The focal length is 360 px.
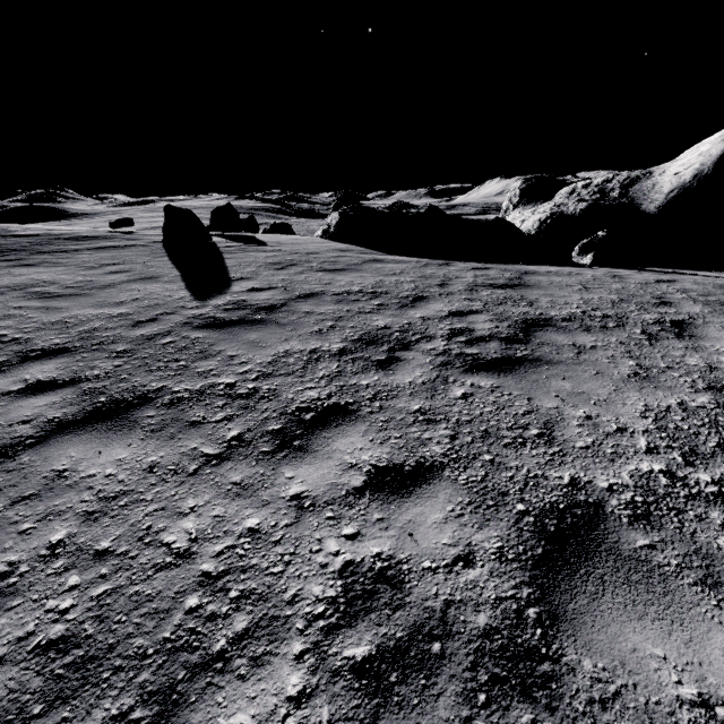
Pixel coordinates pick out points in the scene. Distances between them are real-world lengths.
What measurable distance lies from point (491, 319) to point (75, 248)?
43.5 feet

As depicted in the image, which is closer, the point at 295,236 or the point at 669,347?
the point at 669,347

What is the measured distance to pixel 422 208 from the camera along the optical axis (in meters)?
17.1

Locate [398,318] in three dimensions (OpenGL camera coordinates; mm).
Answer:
(611, 724, -6020)

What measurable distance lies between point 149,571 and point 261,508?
71cm

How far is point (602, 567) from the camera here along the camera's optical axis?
6.97 ft

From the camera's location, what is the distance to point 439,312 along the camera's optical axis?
626 centimetres

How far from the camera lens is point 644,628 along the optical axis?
1831 millimetres

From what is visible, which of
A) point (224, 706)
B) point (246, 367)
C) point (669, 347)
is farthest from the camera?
point (669, 347)

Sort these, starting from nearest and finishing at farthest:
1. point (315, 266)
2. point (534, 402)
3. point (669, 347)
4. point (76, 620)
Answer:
1. point (76, 620)
2. point (534, 402)
3. point (669, 347)
4. point (315, 266)

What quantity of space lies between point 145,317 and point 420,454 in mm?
5336

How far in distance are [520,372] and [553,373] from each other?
37 cm

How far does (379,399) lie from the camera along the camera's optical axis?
3.78m

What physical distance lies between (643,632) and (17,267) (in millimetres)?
13289

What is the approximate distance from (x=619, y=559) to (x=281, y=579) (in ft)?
6.58

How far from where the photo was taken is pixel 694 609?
1910mm

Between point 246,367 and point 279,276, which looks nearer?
point 246,367

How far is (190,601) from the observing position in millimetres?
1974

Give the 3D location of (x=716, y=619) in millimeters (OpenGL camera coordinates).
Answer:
(1826, -1325, -1864)

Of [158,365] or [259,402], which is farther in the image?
[158,365]

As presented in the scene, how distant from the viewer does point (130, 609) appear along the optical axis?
1940mm

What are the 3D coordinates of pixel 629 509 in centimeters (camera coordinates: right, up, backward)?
(184, -102, -249)

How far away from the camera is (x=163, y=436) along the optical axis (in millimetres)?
3273
